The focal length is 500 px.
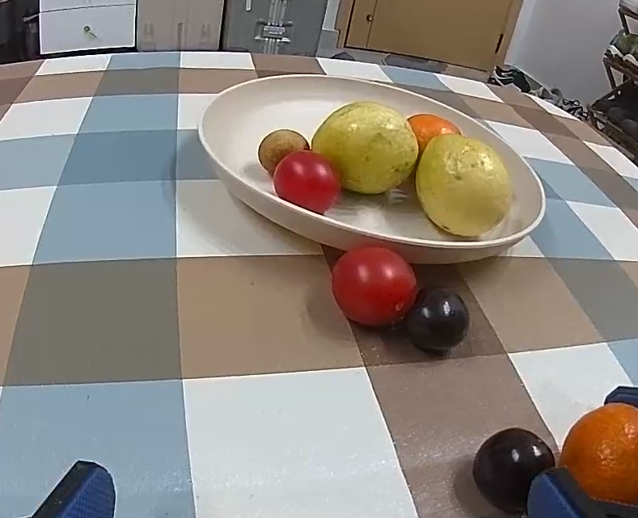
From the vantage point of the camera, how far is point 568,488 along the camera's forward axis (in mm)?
88

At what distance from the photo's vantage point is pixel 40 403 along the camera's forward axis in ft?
0.457

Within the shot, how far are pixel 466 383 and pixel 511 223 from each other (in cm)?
11.4

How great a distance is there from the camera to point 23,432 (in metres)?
0.130

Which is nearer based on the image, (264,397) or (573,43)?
(264,397)

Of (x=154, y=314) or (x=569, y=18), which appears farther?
(x=569, y=18)

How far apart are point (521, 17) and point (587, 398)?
10.902ft

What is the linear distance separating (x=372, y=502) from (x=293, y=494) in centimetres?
2.4

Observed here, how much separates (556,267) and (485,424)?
13.1 cm

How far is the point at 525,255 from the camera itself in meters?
0.261

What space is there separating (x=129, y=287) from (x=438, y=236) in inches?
5.92

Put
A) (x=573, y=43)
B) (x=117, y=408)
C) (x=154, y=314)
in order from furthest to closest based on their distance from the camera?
(x=573, y=43) → (x=154, y=314) → (x=117, y=408)

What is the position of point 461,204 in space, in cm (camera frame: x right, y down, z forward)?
(6.7, -2.7, 22.8)

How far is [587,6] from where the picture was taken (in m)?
2.223

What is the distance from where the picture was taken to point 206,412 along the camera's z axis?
15.1 cm

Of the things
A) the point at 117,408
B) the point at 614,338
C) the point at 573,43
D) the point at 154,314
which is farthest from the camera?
the point at 573,43

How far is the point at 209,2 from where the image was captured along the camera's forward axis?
1858 millimetres

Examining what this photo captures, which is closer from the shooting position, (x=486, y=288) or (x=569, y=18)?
(x=486, y=288)

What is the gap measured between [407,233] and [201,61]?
0.932 ft

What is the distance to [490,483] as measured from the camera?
0.135 metres

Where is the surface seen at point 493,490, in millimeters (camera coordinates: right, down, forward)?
(54, 70, 134)

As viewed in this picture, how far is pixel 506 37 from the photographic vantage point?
2853mm

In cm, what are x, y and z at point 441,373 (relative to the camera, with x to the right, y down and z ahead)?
(4.7, 4.3, 18.2)
